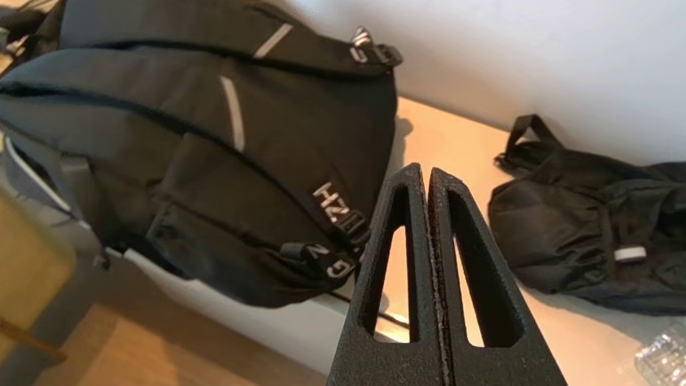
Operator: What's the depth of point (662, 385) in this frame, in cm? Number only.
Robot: 55
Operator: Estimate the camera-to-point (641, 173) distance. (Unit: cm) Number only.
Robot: 63
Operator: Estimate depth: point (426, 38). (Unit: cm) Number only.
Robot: 71
